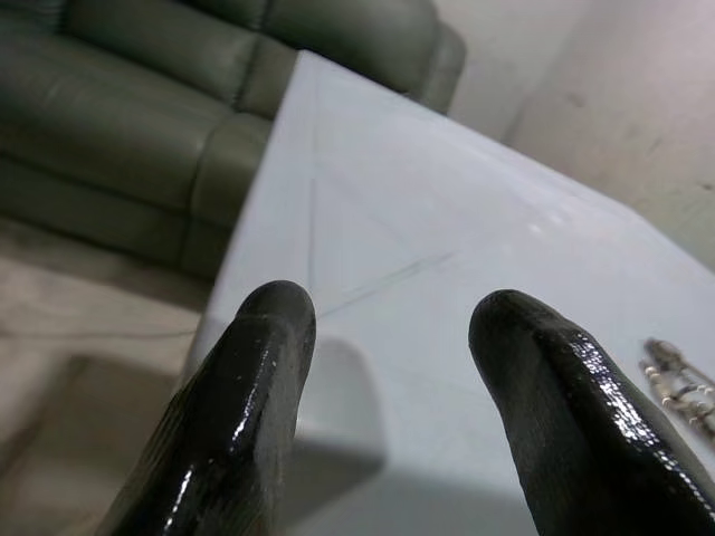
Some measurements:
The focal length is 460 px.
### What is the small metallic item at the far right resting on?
The white tabletop

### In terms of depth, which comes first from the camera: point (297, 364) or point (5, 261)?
Point (297, 364).

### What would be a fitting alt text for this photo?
Two black gripper fingers reach over a pale tabletop, with a dark padded sofa in the background.

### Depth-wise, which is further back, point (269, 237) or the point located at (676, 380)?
The point located at (676, 380).

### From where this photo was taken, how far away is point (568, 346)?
~72 mm.

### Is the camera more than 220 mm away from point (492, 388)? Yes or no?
No.

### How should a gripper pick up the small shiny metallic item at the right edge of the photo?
Move over to it, close the fingers gently around it and lift it straight up, without scraping the surface.

